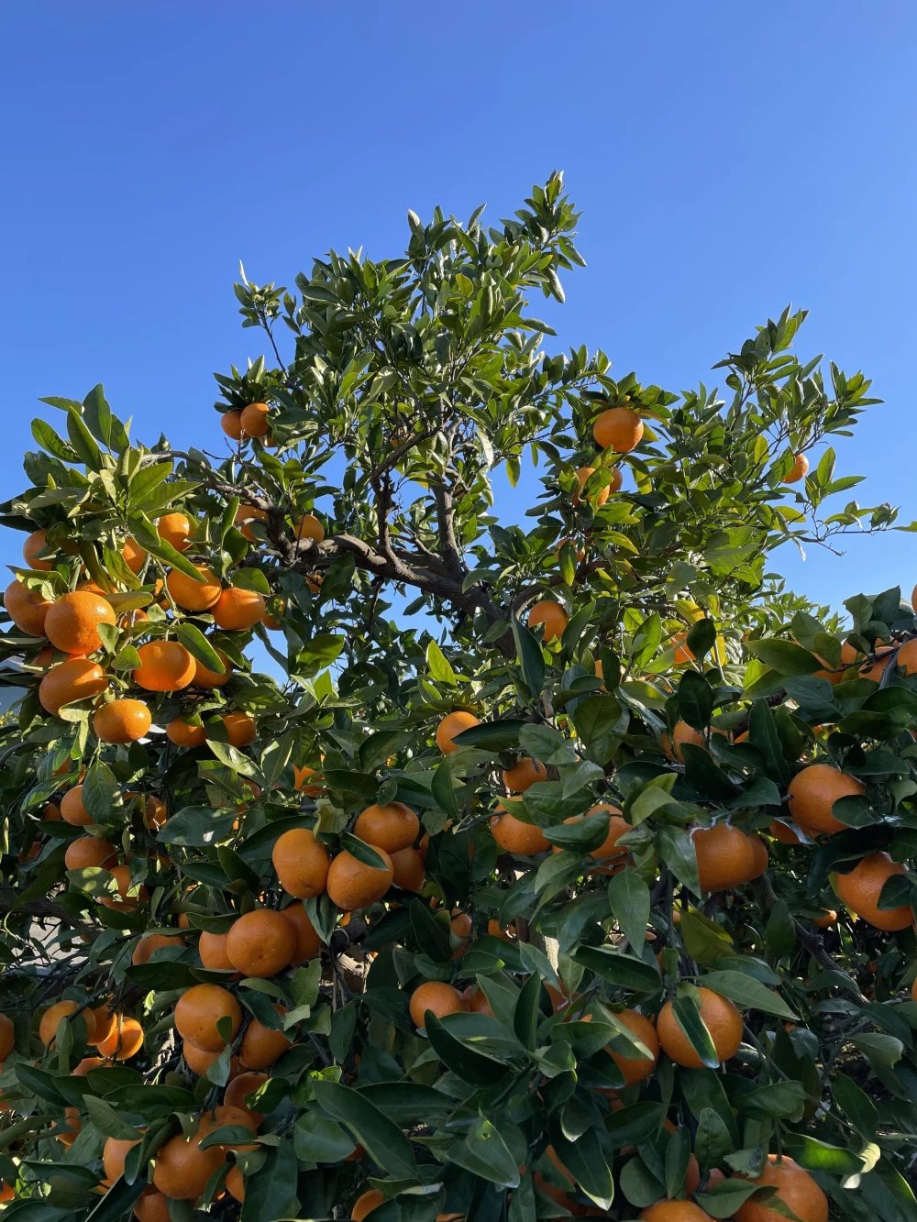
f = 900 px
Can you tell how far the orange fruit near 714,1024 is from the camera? 71.9 cm
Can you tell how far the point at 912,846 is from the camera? 74.3 cm
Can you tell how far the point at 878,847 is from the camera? 80.0 cm
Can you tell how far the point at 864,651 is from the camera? 89.7 cm
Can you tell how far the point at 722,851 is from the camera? 77.2 cm
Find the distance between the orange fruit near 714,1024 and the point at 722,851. 13.7 cm
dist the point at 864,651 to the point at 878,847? 19.9 cm
